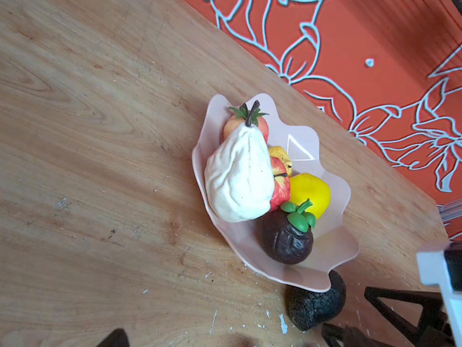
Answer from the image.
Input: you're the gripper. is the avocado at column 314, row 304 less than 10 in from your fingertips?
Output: yes
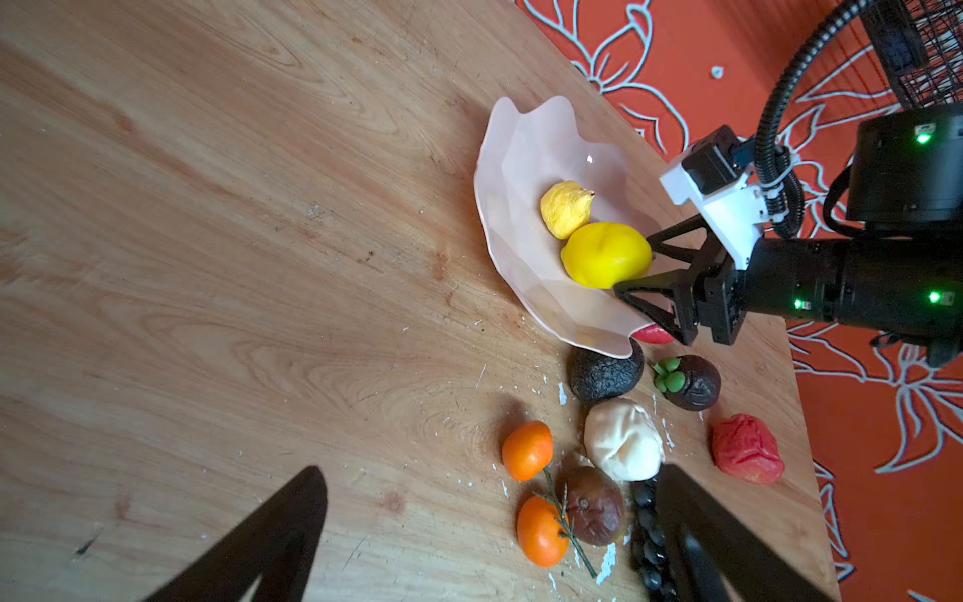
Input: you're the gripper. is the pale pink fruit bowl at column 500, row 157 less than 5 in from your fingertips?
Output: no
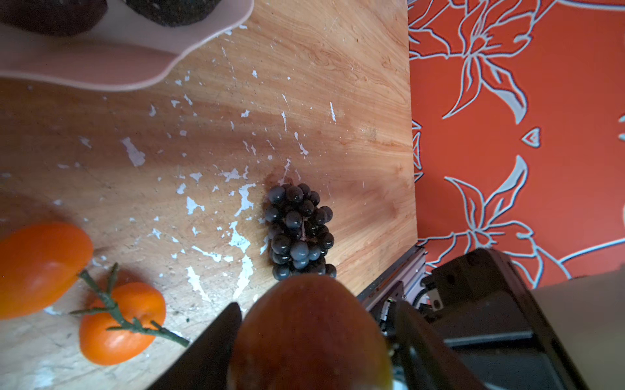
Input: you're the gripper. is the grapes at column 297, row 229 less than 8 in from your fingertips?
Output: yes
